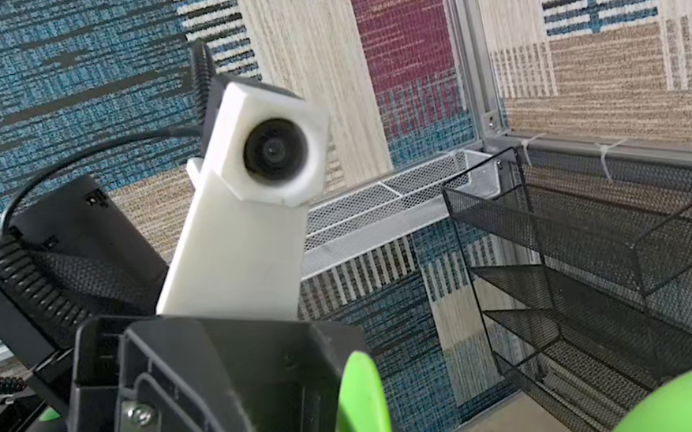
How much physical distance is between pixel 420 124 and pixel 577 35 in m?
0.253

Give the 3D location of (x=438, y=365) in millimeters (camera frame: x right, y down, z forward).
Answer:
(156, 235, 860)

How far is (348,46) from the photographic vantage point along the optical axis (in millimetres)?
738

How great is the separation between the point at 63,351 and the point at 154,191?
476 millimetres

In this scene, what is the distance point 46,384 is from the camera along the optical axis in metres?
0.228

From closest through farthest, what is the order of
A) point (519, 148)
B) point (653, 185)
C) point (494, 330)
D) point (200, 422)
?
point (200, 422), point (653, 185), point (519, 148), point (494, 330)

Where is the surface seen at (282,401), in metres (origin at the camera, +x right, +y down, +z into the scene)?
(-0.021, 0.062, 0.185)

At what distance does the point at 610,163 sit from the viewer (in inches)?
21.89

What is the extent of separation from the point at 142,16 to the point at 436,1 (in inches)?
14.99

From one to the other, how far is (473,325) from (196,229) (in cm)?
75.1

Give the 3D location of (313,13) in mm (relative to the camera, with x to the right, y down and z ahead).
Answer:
(-37, -238, 717)

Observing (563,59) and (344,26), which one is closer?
(563,59)

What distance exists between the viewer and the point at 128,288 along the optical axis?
0.792ft

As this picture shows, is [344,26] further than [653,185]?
Yes

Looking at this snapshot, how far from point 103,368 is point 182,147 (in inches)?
21.05

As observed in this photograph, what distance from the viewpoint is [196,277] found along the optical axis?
0.195 meters

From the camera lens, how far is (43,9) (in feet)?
2.047

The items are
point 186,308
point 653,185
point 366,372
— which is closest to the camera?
point 366,372

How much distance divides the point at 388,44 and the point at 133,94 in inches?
13.01

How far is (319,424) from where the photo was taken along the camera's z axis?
0.177 meters

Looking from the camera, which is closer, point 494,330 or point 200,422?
point 200,422

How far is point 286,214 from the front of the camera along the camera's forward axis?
0.196 meters

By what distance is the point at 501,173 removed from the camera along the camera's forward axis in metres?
0.730
